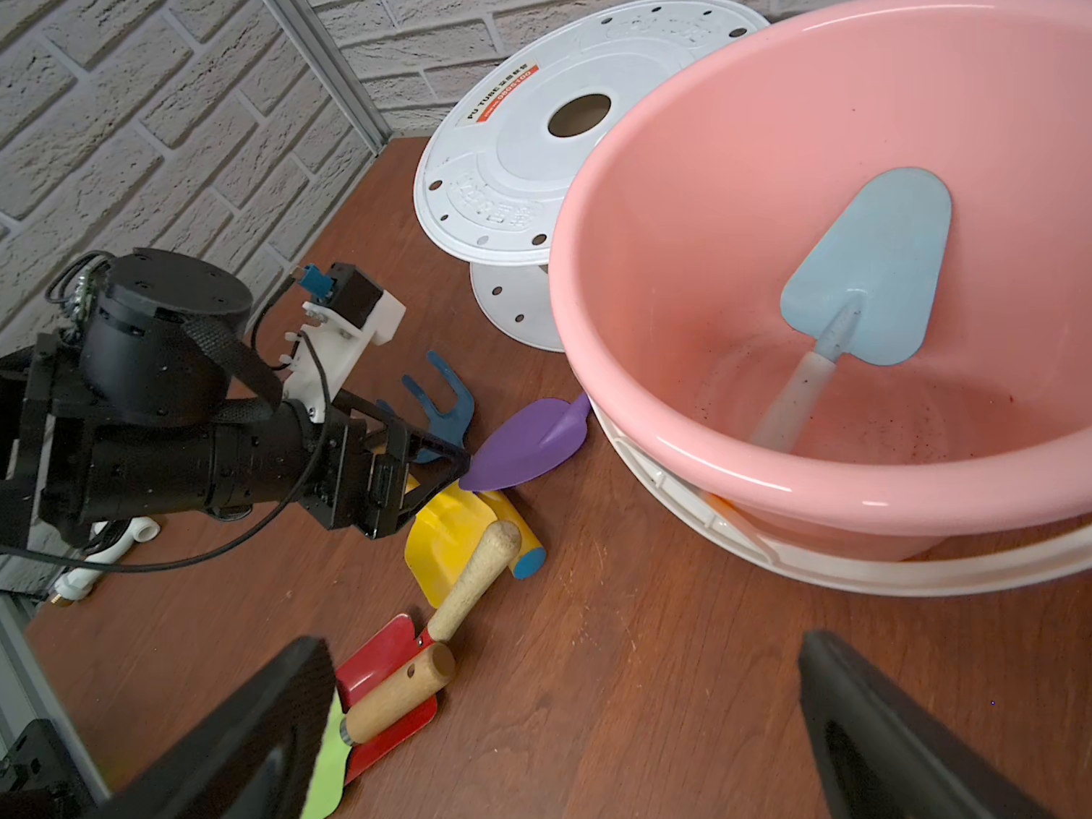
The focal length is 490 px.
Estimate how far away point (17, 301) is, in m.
0.507
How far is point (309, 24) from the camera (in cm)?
68.7
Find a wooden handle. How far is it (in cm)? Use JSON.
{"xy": [428, 671], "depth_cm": 28.4}
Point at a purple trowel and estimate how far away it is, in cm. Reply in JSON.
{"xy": [534, 442], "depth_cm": 37.4}
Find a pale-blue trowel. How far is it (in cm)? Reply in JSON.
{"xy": [862, 289], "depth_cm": 25.8}
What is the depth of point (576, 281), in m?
0.189
